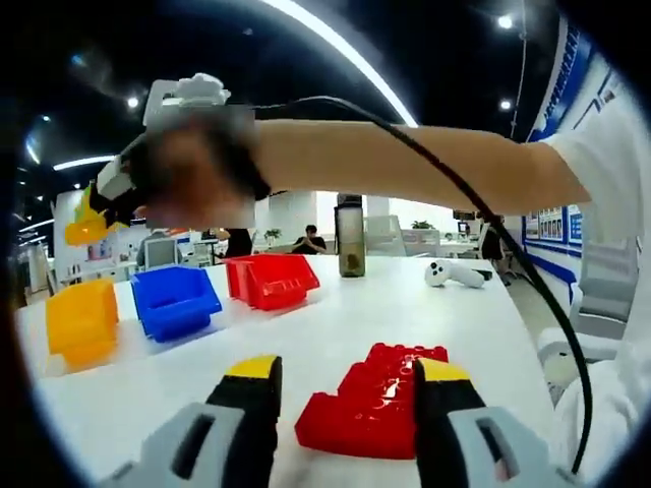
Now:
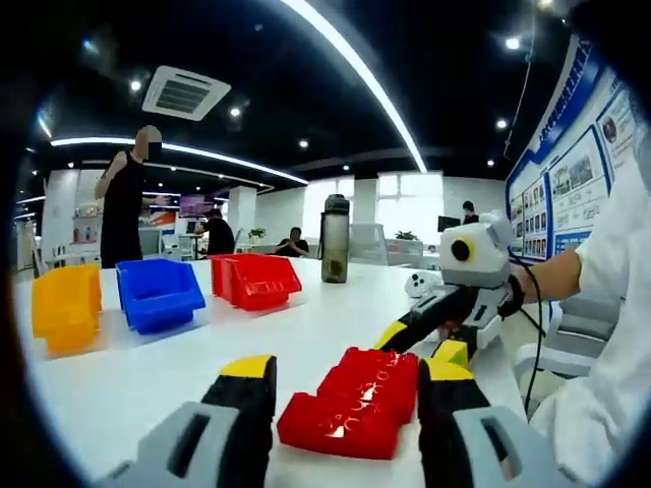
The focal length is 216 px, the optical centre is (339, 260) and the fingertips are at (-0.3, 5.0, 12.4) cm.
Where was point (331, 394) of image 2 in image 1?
[351, 393]
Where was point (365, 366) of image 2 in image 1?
[388, 362]
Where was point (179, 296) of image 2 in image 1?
[194, 302]
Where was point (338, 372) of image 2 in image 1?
[359, 369]
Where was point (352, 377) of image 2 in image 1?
[374, 374]
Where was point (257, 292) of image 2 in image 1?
[274, 291]
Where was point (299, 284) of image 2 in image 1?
[317, 280]
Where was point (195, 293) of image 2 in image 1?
[211, 297]
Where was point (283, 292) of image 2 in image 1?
[300, 289]
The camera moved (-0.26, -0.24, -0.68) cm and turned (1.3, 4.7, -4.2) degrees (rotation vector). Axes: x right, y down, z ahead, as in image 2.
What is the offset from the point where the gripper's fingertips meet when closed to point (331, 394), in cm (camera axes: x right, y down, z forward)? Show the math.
In image 1: (351, 393)
Lens distortion: too large to triangulate
Depth by eye: about 11.3 cm
Right of the camera: about -0.5 cm
Down from the camera: about 8.2 cm
From the fingertips = (right, down, depth) - fingertips = (-0.5, 8.2, 11.3) - (-0.3, 5.0, 12.4) = (-0.2, 3.2, -1.1) cm
Between the fingers? no
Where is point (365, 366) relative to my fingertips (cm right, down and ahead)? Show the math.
In image 1: (388, 362)
Lens distortion: small
Corrected for the turn = (388, 362) rotated by (-1.3, -4.7, 4.2) degrees = (362, 369)
Shift in x = 362 - 365 = -3 px, too small to triangulate
Depth by eye: about 14.3 cm
Right of the camera: about 1.9 cm
Down from the camera: about 7.7 cm
From the fingertips = (right, down, depth) - fingertips = (1.9, 7.7, 14.3) - (-0.3, 5.0, 12.4) = (2.2, 2.7, 1.9) cm
Between the fingers? no
